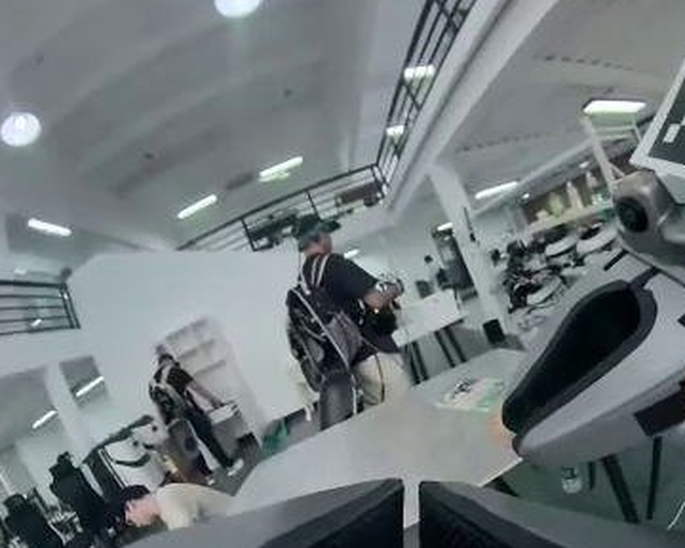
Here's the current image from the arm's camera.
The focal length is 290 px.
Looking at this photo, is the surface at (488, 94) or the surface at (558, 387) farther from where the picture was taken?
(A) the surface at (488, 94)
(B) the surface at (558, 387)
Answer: A
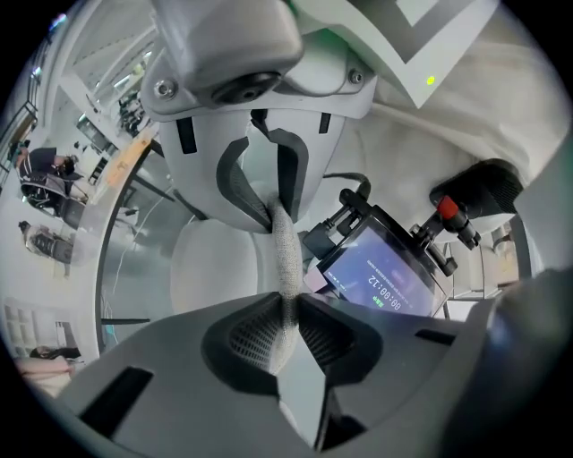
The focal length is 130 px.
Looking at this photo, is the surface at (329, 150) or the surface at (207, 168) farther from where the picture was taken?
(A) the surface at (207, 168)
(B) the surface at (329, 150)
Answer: B
